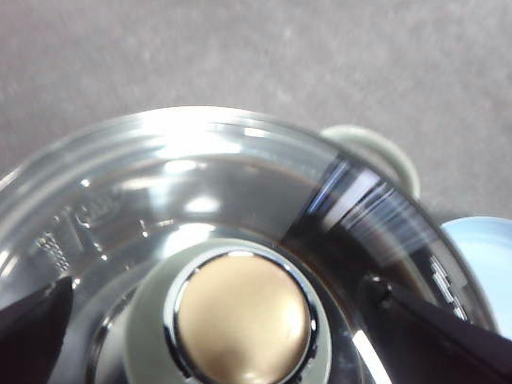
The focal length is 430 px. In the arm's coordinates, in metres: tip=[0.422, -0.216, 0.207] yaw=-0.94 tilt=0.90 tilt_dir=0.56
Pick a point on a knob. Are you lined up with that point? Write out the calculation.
Knob: pixel (240, 319)
Spot straight below the gripper: (218, 288)
Error right in the image: about 0.007 m
Error up in the image: about -0.010 m
Image right, in the arm's axes = (cos(yaw), sin(yaw)) = (cos(-0.94), sin(-0.94)) = (0.590, -0.808)
Image up, in the arm's axes = (-sin(yaw), cos(yaw)) = (0.808, 0.590)
Move = error right * image right + error up * image up = 0.007 * (0.590, -0.808) + (-0.010) * (0.808, 0.590) = (-0.004, -0.012) m
Goal = tip + move = (0.422, -0.216) + (-0.004, -0.012) = (0.418, -0.228) m
Length of the move = sqrt((-0.004)^2 + (-0.012)^2) = 0.013 m
Lined up (within 0.02 m)? 0.013 < 0.02, so yes
